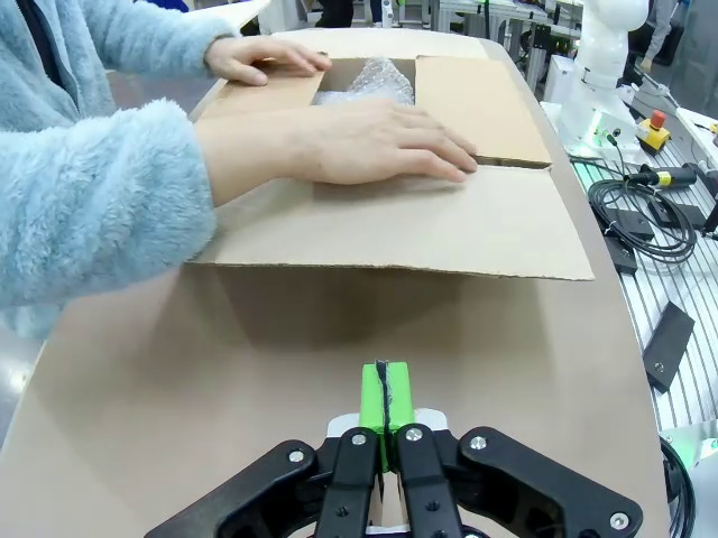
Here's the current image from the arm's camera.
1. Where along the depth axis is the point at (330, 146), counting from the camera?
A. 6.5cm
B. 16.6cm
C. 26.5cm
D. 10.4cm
C. 26.5cm
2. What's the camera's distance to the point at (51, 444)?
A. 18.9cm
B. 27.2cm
B. 27.2cm
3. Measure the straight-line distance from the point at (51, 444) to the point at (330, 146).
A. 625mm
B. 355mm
B. 355mm
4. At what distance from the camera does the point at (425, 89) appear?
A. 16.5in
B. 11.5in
A. 16.5in
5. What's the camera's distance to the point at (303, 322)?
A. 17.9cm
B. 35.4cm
B. 35.4cm
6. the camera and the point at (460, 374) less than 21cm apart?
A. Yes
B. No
B. No
